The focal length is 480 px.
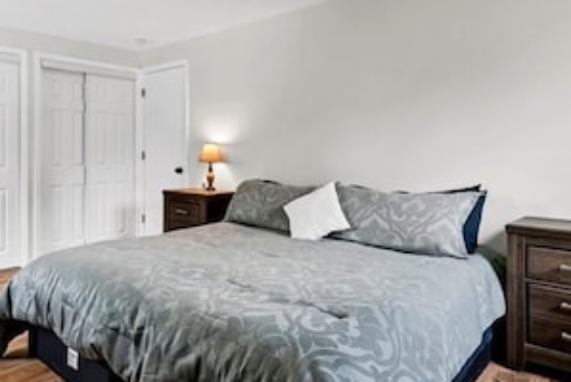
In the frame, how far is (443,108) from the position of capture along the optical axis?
3.14 metres

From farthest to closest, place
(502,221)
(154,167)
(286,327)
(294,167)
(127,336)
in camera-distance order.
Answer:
(154,167) > (294,167) > (502,221) > (127,336) > (286,327)

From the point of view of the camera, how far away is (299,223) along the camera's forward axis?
9.94ft

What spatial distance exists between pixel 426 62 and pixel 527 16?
0.60 m

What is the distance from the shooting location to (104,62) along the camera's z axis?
15.5 feet

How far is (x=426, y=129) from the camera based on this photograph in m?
3.21

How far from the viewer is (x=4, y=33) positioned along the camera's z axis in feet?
12.9

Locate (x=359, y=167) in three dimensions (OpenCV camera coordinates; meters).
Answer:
(0.50, -0.17, 3.53)

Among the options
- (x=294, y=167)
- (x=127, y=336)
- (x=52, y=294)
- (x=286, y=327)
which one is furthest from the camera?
(x=294, y=167)

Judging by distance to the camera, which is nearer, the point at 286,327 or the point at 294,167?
the point at 286,327

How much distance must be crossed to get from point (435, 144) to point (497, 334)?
45.5 inches

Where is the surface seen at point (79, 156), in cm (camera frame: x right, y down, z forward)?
(-210, -36, 467)

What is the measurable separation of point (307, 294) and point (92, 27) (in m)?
3.45

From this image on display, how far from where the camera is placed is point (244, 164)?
14.0 feet

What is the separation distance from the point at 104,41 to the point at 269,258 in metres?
3.31

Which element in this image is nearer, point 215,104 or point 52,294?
point 52,294

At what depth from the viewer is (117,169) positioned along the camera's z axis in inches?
199

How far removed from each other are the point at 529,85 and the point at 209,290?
7.04 feet

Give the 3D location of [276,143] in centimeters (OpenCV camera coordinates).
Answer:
(-10, -41, 402)

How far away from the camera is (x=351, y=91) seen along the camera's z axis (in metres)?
3.55

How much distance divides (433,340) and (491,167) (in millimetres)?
1521

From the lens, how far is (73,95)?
4.58 metres

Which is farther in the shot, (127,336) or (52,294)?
(52,294)
